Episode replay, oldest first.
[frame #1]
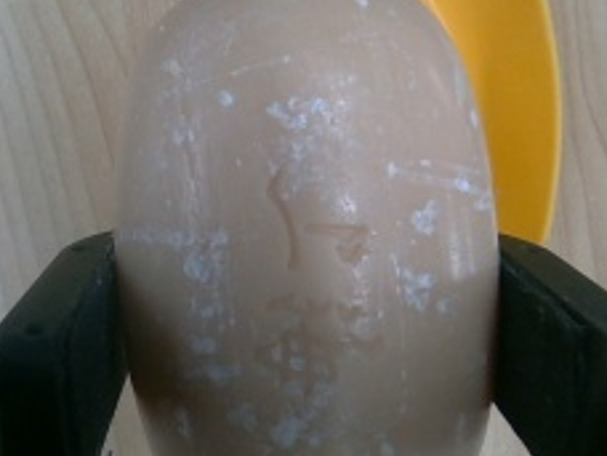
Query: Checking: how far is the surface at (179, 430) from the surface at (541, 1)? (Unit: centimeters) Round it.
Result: about 12 centimeters
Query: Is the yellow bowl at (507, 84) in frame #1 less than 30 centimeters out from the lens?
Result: yes
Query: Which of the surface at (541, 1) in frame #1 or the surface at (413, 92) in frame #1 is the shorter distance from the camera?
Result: the surface at (413, 92) in frame #1
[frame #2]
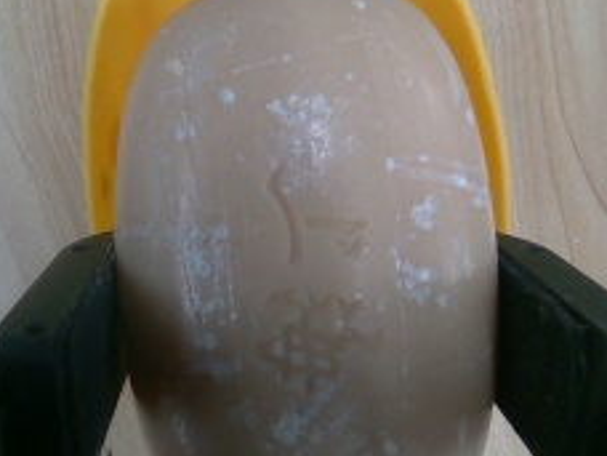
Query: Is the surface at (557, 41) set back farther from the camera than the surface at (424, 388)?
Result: yes
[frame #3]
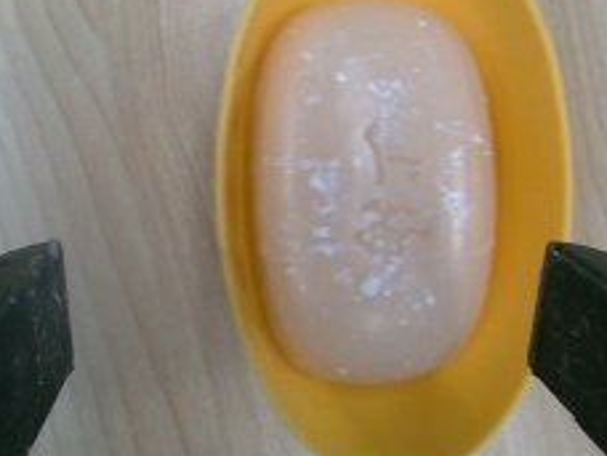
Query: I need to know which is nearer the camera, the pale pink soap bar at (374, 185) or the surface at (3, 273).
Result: the surface at (3, 273)
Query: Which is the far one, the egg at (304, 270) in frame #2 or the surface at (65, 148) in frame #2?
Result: the surface at (65, 148) in frame #2
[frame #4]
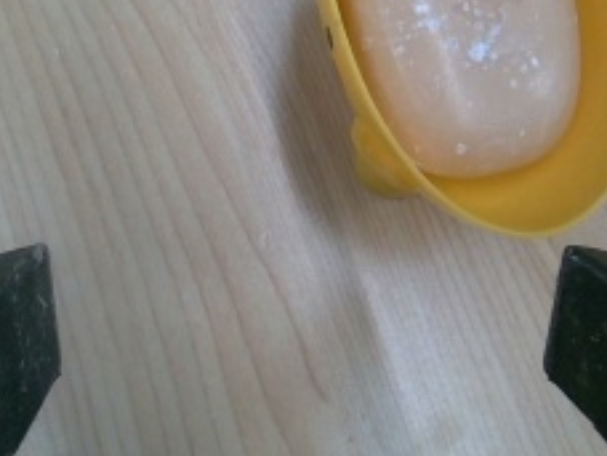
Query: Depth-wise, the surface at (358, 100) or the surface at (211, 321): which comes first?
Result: the surface at (358, 100)
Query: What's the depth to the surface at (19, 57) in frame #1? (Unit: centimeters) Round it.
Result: about 18 centimeters
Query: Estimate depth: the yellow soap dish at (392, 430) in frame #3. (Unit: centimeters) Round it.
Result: about 14 centimeters
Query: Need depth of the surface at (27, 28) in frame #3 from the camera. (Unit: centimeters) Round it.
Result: about 17 centimeters
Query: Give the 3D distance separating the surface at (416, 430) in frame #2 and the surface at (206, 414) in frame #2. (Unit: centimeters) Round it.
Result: about 3 centimeters
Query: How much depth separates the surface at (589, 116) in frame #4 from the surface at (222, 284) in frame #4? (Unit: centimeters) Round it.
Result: about 3 centimeters
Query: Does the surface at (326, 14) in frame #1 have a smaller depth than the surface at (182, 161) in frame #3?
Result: yes
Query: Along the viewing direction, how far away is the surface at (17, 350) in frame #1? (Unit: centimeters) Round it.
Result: about 6 centimeters
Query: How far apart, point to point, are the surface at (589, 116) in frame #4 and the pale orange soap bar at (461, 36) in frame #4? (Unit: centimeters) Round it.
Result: about 4 centimeters
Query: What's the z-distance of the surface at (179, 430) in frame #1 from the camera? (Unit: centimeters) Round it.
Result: about 8 centimeters
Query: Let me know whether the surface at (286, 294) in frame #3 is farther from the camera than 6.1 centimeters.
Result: yes
